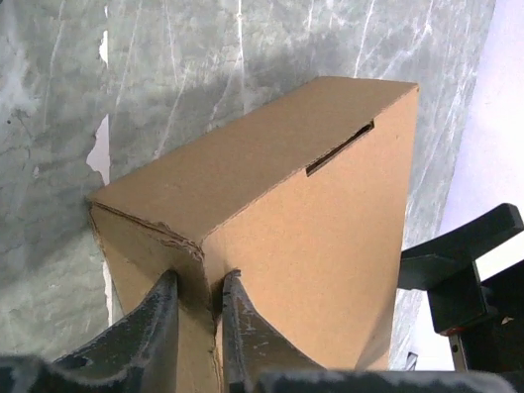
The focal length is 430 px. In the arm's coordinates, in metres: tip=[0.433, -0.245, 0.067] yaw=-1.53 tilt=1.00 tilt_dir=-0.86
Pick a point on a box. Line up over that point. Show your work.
Box: pixel (273, 200)
Where the gripper would land: (113, 247)
Offset right in the picture ≈ 0.024 m
Offset up in the picture ≈ 0.027 m
Picture right, in the arm's axes = (cos(yaw), sin(yaw)) = (cos(-1.53), sin(-1.53)) = (0.041, -0.999)
Picture up, in the arm's axes = (-sin(yaw), cos(yaw)) = (0.999, 0.041)
Move = offset right · picture right + offset up · picture up = 0.024 · (0.041, -0.999) + 0.027 · (0.999, 0.041) = (0.028, -0.023) m
Target = tip + move = (0.433, -0.245) + (0.028, -0.023) = (0.461, -0.268) m
Distance to move = √(0.028² + (-0.023)²) = 0.036 m
Lined up before the move (within 0.02 m)? 0.036 ≥ 0.02, so no
